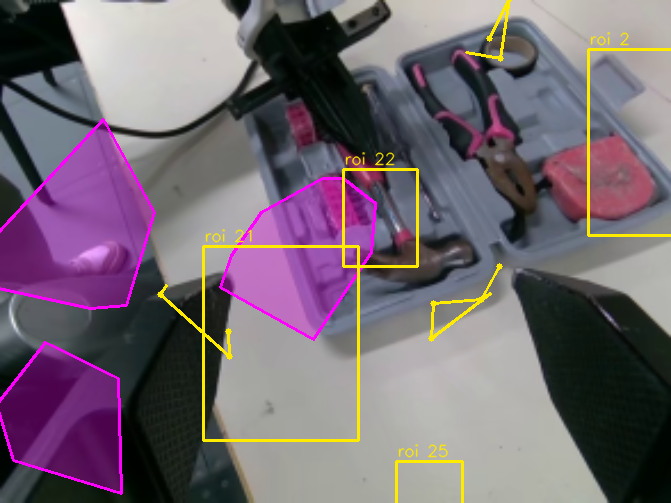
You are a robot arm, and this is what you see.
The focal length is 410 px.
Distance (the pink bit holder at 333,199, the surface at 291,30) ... 10.8 centimeters
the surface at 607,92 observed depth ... 28.6 centimeters
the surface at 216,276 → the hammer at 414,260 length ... 17.2 centimeters
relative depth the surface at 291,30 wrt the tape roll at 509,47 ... -8.0 centimeters
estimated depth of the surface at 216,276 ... 10.3 centimeters
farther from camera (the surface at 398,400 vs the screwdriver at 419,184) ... The screwdriver at 419,184
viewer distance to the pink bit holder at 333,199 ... 28.3 centimeters
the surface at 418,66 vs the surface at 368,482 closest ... The surface at 368,482
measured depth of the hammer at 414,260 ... 25.6 centimeters
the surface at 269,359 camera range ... 26.1 centimeters
